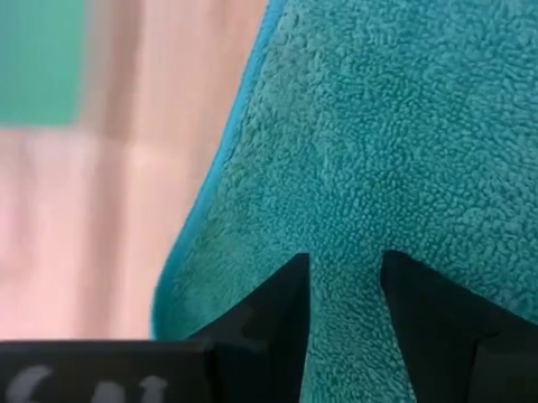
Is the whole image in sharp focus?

No, the left side of the background is blurry.

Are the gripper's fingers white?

No, the gripper's fingers are black.

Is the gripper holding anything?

Nothing visible between its fingers

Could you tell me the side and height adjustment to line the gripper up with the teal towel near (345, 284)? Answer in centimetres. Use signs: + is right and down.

(0.0, 0.5)

